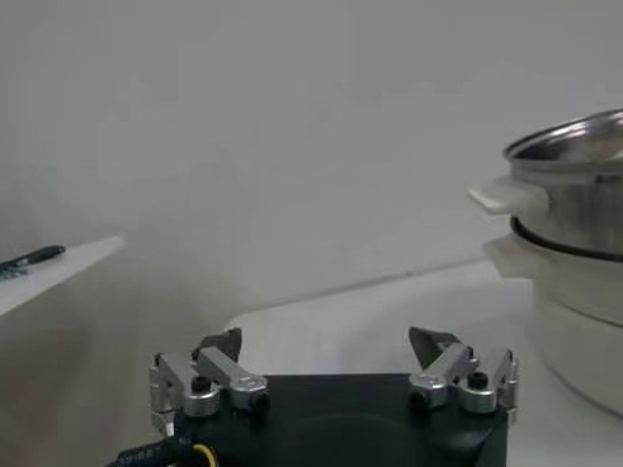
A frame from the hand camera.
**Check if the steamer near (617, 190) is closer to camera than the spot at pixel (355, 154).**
Yes

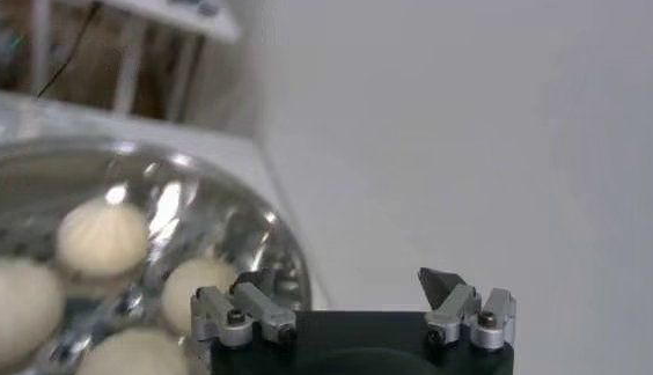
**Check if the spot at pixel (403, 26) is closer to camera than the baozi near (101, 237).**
No

